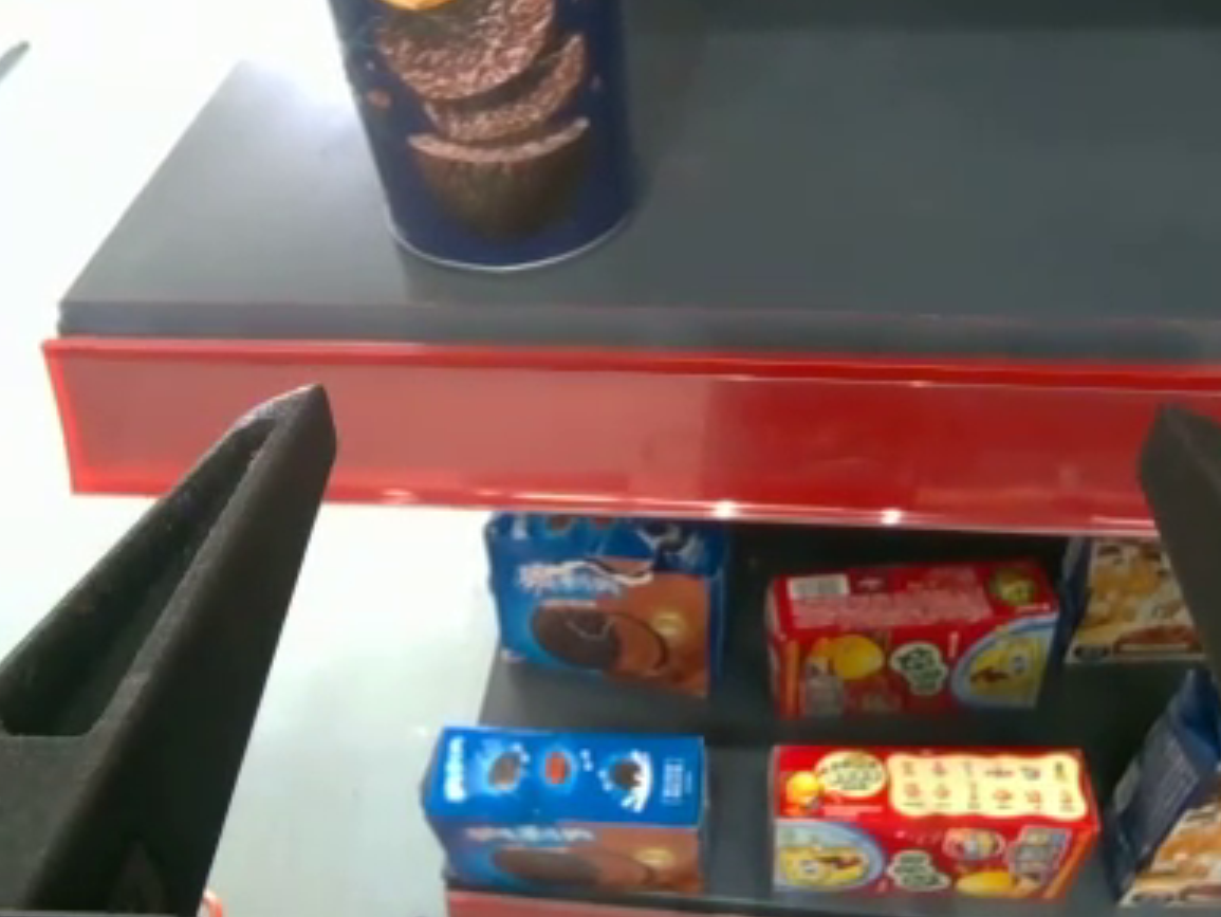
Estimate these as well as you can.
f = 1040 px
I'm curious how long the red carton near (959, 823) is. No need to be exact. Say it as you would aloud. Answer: Six inches.
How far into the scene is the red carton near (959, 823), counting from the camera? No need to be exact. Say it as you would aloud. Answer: Nineteen inches.
